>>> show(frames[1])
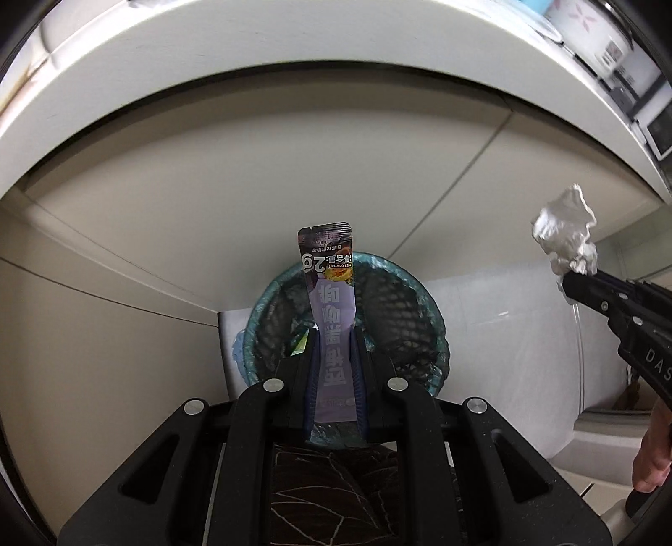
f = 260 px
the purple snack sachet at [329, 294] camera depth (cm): 13
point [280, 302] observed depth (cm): 36
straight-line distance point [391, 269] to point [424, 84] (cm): 28
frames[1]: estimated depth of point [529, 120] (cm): 13
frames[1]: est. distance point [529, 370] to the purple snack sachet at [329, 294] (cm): 123
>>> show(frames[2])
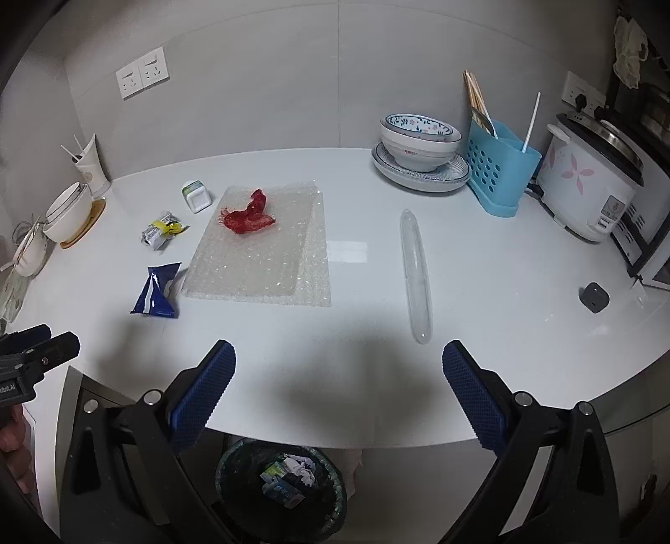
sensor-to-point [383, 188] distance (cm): 43
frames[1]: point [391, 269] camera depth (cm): 37
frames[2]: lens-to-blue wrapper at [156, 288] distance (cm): 26
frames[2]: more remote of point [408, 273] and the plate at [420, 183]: plate at [420, 183]
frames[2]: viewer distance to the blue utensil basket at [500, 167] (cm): 34
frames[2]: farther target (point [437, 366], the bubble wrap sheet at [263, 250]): bubble wrap sheet at [263, 250]
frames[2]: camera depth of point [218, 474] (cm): 39
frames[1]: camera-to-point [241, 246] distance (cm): 30
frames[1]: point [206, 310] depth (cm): 62
